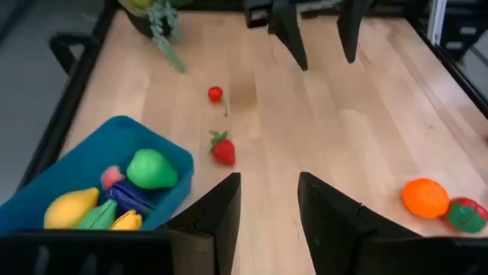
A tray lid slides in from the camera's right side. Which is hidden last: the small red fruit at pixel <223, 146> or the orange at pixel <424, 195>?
the small red fruit
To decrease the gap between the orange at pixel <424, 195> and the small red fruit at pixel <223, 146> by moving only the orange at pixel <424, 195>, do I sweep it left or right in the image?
left
